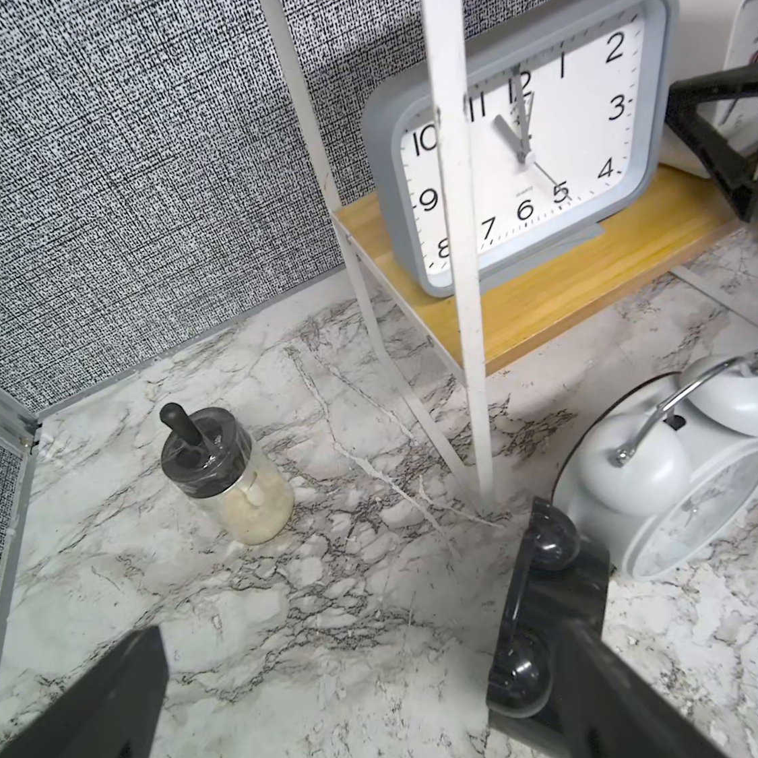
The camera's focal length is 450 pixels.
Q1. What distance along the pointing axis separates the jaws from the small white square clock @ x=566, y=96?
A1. approx. 0.19 m

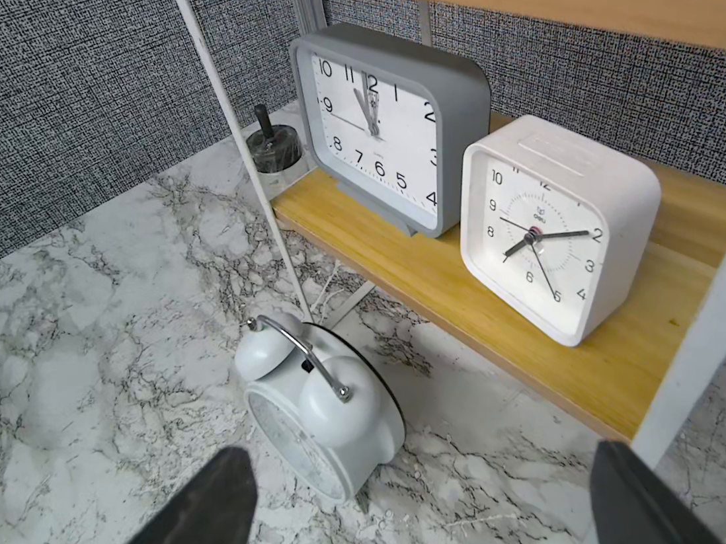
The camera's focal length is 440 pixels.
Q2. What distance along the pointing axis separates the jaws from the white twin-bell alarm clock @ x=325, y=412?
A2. approx. 0.12 m

